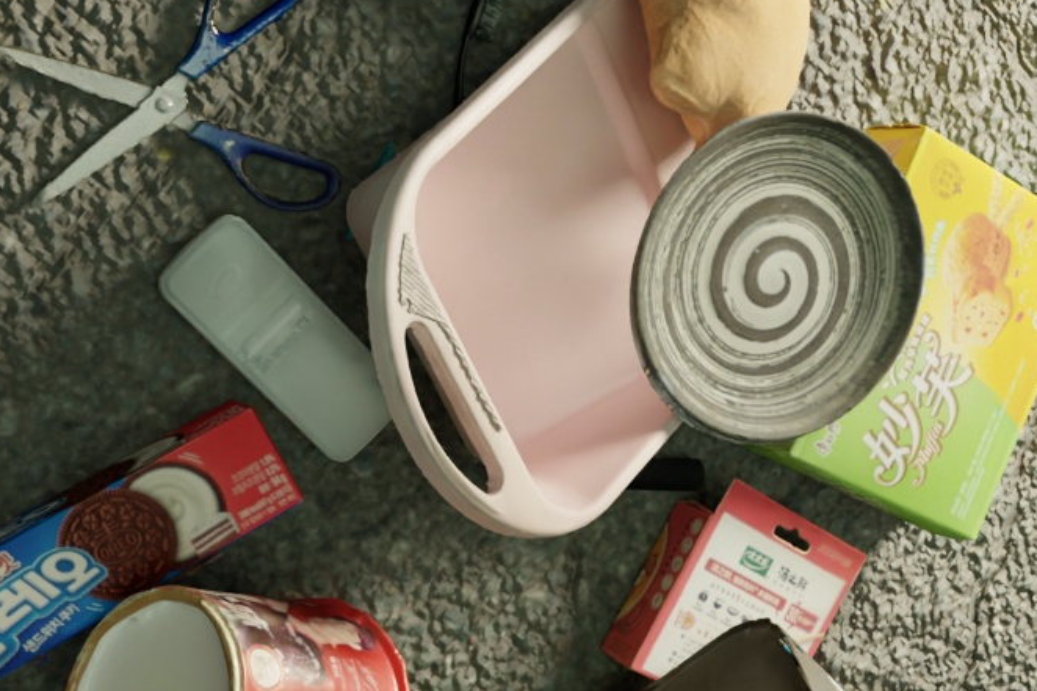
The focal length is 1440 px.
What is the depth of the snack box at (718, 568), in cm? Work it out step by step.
Edges: (752, 487), (646, 678)
Actual size ≈ 13.2 cm
Apparent size = sqrt((752 - 646)^2 + (678 - 487)^2) = 218 px
Depth = focal length * actual size / apparent size = 1440 * 13.2 / 218 = 87.2 cm
